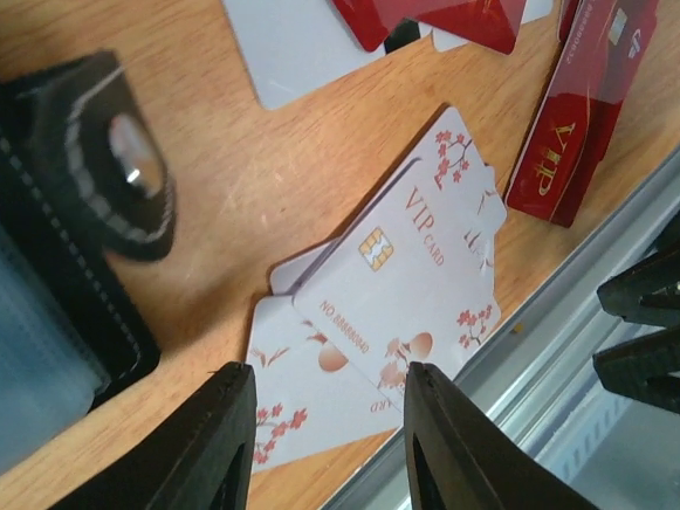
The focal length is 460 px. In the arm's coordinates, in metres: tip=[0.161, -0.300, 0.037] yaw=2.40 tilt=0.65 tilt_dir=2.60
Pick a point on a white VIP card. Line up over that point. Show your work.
White VIP card: pixel (320, 405)
Spot straight below the gripper: (265, 329)
Gap right in the image ~ 0.016 m
Gap up in the image ~ -0.031 m
Image right, in the arm's axes = (cos(yaw), sin(yaw)) = (cos(2.40), sin(2.40)) = (-0.737, 0.675)
Image up, in the arm's axes = (-sin(yaw), cos(yaw)) = (-0.675, -0.737)
Move = gap right * image right + gap up * image up = 0.016 * (-0.737, 0.675) + (-0.031) * (-0.675, -0.737) = (0.009, 0.034) m
Target = tip + move = (0.161, -0.300) + (0.009, 0.034) = (0.170, -0.266) m
Distance to move = sqrt(0.009**2 + 0.034**2) = 0.035 m
Lined up to begin with (within 0.02 m)? 0.035 >= 0.02, so no
